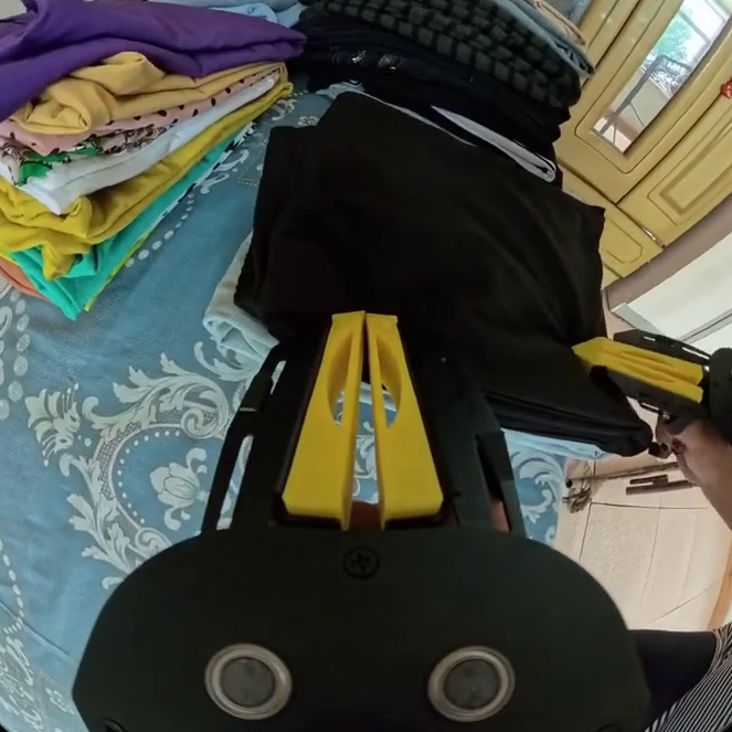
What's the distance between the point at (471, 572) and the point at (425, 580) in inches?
0.3 inches

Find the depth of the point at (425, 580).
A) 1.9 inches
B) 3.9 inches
A)

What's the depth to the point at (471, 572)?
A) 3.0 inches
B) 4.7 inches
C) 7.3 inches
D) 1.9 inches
D)

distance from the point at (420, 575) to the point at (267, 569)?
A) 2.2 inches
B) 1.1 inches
B)

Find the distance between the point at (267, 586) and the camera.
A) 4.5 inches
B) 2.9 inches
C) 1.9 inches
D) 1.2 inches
C)

